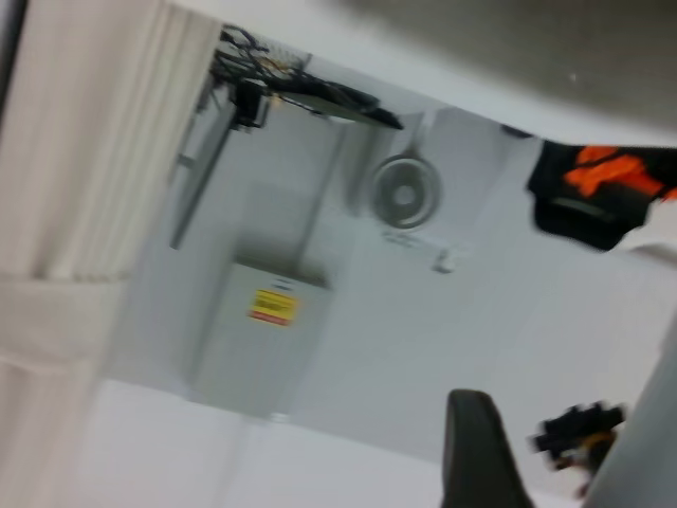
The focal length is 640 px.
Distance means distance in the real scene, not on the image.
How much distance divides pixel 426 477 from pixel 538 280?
3.866 feet

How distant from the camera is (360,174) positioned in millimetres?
3043

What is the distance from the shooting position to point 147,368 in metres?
3.086

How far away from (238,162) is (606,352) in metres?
2.107

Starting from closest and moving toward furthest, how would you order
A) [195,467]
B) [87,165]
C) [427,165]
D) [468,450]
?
1. [468,450]
2. [87,165]
3. [427,165]
4. [195,467]

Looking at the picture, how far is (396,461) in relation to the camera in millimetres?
3346

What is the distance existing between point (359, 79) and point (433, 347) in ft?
7.050

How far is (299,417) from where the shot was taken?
10.578 ft

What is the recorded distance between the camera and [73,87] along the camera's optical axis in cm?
62.1

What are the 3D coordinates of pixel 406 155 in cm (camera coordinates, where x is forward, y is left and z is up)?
(273.0, -31.3, 44.4)

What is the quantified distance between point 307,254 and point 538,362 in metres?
1.324

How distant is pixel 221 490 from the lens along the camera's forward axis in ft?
10.636

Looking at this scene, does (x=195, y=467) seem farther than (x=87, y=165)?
Yes

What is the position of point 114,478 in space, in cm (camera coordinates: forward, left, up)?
(316.1, 106.1, -106.9)

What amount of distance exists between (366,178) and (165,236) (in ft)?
3.204

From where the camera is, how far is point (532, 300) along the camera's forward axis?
128.10 inches

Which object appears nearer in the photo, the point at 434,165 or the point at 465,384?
the point at 434,165

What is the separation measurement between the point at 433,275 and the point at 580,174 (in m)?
0.983

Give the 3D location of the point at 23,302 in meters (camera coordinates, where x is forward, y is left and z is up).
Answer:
(0.667, 0.317, -0.044)

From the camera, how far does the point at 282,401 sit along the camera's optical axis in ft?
10.407

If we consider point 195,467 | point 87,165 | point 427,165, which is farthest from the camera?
point 195,467

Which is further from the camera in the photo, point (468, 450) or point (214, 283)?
point (214, 283)

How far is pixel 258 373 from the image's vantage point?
312.4 centimetres
